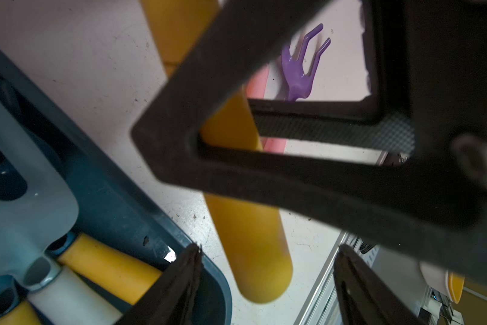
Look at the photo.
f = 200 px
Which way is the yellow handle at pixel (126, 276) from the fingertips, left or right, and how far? Left by 98 mm
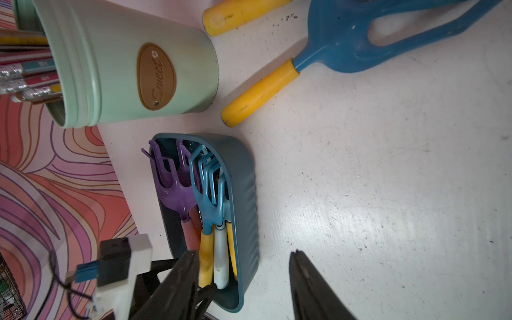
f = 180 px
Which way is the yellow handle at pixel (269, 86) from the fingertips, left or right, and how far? Right by 19 mm
